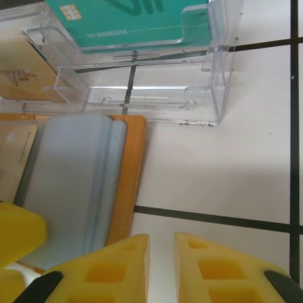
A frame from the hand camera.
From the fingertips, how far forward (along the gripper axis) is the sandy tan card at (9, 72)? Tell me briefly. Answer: Approximately 0.108 m.
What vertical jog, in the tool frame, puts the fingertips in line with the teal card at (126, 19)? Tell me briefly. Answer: Estimate: 0.078 m up.
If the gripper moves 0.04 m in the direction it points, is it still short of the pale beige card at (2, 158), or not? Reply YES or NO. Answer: YES
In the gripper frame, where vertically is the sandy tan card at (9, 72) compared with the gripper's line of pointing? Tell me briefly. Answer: Nudge it 0.047 m up.
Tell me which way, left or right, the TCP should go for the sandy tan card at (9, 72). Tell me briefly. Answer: Left, that's it.
